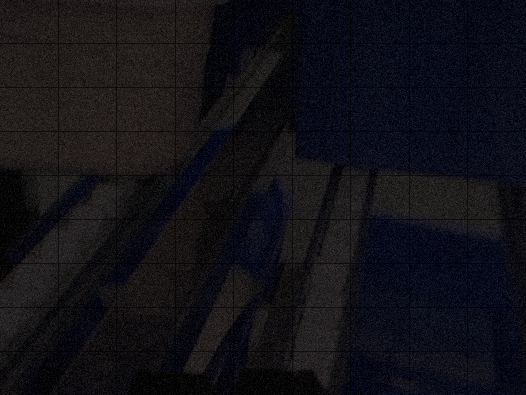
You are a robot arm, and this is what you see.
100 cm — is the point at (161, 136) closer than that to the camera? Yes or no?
Yes.
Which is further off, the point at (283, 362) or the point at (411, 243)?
The point at (411, 243).
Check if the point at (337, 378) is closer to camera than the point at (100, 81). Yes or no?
Yes.
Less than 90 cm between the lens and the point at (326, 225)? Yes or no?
Yes.
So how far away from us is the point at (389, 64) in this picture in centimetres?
Approximately 53.9 cm.
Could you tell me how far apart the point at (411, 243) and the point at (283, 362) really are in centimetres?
Approximately 82.3 cm.
